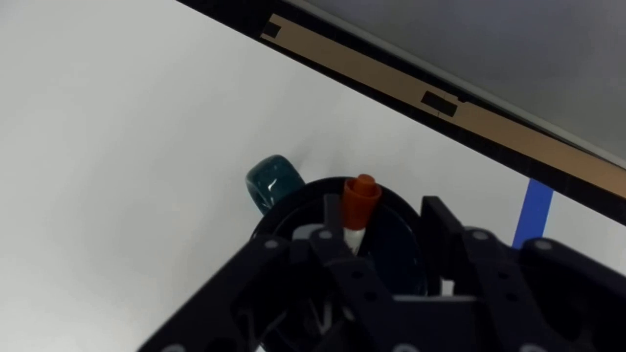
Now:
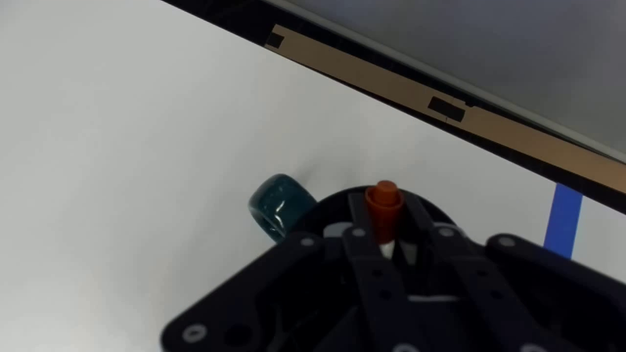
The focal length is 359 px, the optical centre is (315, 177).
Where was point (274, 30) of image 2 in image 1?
[271, 19]
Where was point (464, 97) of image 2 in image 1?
[457, 93]
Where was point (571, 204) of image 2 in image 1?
[543, 198]
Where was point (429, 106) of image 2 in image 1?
[422, 100]
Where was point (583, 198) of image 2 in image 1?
[553, 193]
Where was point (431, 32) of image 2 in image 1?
[426, 27]
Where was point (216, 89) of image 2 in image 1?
[210, 80]
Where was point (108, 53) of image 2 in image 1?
[106, 41]
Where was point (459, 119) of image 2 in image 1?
[451, 114]
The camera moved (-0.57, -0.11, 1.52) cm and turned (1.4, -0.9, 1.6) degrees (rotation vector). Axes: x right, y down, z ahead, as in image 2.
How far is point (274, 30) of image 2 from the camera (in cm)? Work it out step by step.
Same point in image 1: (271, 19)
Lens distortion: small
With the camera's turn undone = (271, 19) rotated by (-1.4, 0.9, -1.6) degrees = (273, 31)
Disparity in x = 273 − 274 = -1 px, too small to triangulate
Estimated depth ≈ 119.4 cm
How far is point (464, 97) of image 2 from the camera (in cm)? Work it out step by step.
Same point in image 1: (457, 93)
Lens distortion: small
With the camera's turn undone = (457, 93) rotated by (-1.4, 0.9, -1.6) degrees = (460, 98)
Disparity in x = 460 − 464 = -4 px, too small to triangulate
Estimated depth ≈ 118.7 cm
